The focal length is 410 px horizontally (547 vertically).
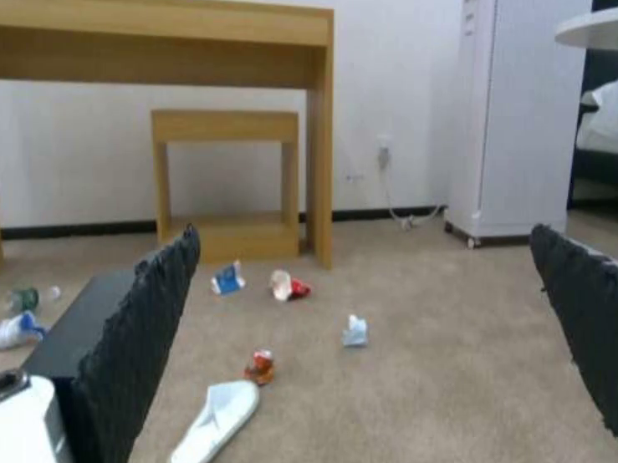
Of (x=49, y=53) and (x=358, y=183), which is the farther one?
(x=358, y=183)

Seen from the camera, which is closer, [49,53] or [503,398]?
[503,398]

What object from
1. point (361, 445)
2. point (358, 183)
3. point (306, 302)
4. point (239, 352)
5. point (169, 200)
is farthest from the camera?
point (358, 183)

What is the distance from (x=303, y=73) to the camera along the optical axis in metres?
1.88

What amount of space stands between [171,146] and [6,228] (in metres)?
0.80

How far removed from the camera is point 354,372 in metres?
1.05

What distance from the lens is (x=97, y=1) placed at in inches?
54.10

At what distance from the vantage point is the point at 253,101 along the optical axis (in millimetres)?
2148

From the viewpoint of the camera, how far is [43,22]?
4.421ft

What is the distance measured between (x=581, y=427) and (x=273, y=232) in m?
1.27

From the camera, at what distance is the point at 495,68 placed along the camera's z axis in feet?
5.78

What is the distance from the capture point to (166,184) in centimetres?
186.8

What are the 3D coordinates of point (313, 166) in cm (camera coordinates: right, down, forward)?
(2.3, -21.8, 181.9)

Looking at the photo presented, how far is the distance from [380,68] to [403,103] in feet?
0.67

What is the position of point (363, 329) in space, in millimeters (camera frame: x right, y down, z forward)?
(158, 212, 1137)

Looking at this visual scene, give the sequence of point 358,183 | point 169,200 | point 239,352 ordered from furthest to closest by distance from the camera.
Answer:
point 358,183 > point 169,200 > point 239,352

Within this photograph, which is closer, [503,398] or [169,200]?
[503,398]

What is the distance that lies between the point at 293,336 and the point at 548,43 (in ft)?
5.10

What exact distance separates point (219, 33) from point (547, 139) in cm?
153.8

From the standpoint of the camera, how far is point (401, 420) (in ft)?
2.92

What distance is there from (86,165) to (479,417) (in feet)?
6.32

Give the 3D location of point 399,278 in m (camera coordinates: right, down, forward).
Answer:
(0.369, 0.145, 1.603)

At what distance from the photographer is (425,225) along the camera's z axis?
2.29 m
